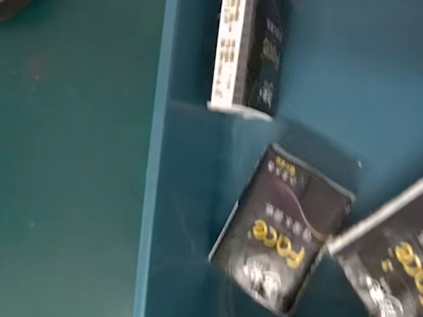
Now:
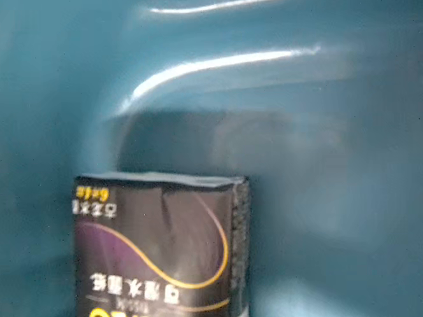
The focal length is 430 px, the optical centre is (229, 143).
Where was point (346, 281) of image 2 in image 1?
[373, 60]
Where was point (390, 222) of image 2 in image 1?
[398, 29]
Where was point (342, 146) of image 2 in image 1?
out of view
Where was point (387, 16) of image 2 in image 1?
out of view
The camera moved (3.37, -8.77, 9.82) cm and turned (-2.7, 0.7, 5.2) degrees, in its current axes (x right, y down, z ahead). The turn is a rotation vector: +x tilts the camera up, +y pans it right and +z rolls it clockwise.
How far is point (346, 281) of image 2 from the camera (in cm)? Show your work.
Same point in image 1: (373, 60)
Lens distortion: small, but non-square pixels can throw off triangulation
Depth by eye ~ 11.2 cm
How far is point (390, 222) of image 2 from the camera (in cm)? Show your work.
Same point in image 1: (398, 29)
Lens distortion: small, but non-square pixels can throw off triangulation
Depth by eye ~ 11.0 cm
